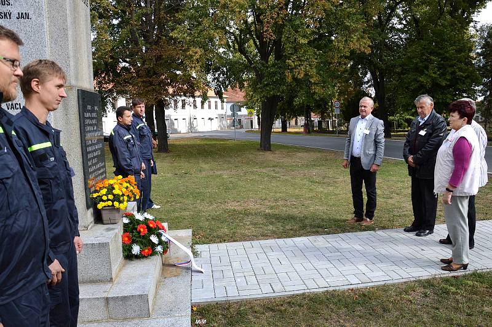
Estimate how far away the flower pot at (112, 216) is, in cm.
475.8
